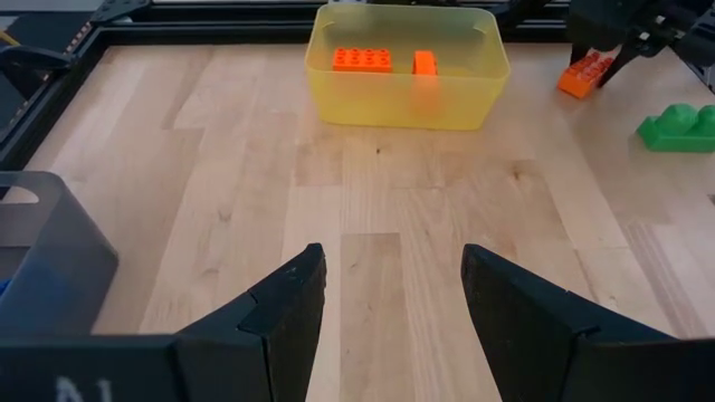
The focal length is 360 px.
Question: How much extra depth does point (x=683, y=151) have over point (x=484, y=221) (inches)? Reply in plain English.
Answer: Just about 2 inches.

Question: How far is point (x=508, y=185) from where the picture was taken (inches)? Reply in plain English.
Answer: Depth: 13 inches.

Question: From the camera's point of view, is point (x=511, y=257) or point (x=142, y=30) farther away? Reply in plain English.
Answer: Point (x=142, y=30), by depth.

